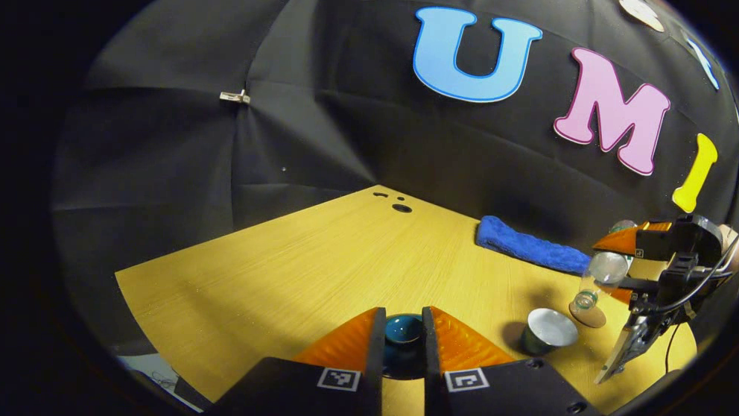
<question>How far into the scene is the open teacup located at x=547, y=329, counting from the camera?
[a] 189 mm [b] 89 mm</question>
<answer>a</answer>
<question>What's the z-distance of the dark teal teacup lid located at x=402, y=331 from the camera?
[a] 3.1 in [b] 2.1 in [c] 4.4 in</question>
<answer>c</answer>
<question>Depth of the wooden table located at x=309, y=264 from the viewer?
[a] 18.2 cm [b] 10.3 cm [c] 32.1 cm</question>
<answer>c</answer>
